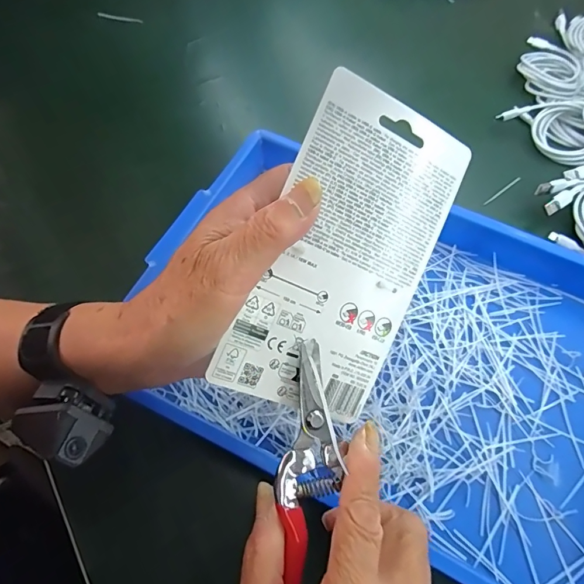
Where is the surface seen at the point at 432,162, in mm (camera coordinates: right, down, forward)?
(81, -75, 242)

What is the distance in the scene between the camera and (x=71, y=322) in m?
0.239

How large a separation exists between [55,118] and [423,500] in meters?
0.545

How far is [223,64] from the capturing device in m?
0.534

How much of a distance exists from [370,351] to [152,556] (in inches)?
8.66

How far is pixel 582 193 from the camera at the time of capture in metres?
0.433

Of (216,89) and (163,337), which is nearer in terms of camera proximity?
(163,337)

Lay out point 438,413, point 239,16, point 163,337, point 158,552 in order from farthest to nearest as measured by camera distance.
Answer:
point 239,16 → point 438,413 → point 158,552 → point 163,337

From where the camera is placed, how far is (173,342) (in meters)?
0.206

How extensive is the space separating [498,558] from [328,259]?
25.5cm

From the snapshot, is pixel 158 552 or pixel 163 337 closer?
pixel 163 337

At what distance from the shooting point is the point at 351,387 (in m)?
0.255

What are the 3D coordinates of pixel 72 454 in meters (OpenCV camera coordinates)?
(-0.118, 0.087, 0.230)

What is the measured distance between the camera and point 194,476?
335 mm

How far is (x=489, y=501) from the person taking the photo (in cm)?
32.9

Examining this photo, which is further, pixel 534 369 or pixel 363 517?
pixel 534 369

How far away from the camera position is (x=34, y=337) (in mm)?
246

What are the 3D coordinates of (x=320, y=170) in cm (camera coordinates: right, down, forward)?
(1.5, -6.5, 22.2)

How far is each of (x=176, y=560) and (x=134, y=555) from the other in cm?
3.0

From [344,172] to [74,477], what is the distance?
0.936 feet

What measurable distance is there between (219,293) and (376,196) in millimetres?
104

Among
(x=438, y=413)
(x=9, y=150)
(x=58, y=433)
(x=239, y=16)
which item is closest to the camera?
(x=58, y=433)

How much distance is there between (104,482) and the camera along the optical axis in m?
0.318
